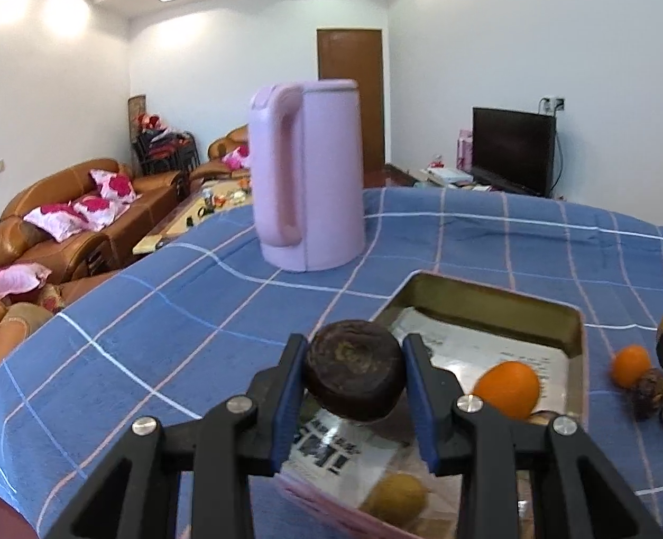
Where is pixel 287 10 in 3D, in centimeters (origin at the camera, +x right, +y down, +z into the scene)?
(-64.6, -333.8, 318.5)

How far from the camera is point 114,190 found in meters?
2.305

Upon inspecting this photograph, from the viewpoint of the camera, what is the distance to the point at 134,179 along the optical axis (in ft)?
9.845

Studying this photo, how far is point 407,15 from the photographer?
2778 millimetres

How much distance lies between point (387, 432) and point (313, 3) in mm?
4679

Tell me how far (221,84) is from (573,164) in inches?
155.65

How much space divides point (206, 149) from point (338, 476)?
4380 mm

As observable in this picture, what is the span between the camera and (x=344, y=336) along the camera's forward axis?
0.108 metres

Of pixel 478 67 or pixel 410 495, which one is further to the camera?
pixel 478 67

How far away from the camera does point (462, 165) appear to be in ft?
7.229

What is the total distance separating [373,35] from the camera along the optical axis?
137.66 inches

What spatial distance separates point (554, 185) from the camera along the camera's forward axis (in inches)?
56.30

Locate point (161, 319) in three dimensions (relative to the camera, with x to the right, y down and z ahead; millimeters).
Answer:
(-165, 48, 280)

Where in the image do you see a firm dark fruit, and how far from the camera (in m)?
(355,371), 0.102 m

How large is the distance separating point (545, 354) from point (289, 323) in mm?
225

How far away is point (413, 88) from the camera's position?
3.109m

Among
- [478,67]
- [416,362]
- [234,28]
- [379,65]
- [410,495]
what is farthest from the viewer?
[379,65]

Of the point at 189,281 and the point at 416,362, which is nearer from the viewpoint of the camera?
the point at 416,362
